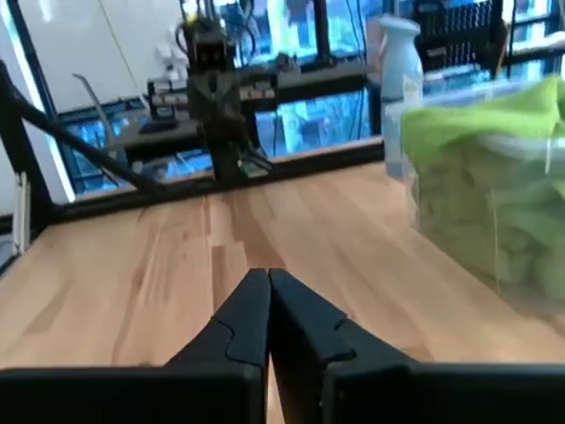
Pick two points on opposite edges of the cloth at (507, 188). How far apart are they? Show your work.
Real size ≈ 17.8 cm
Endpoints: (507, 96), (507, 283)
Size in pixels = 283 - 96 = 187 px
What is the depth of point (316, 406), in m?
0.064
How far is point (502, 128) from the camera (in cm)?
28.8
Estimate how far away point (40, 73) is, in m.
2.923
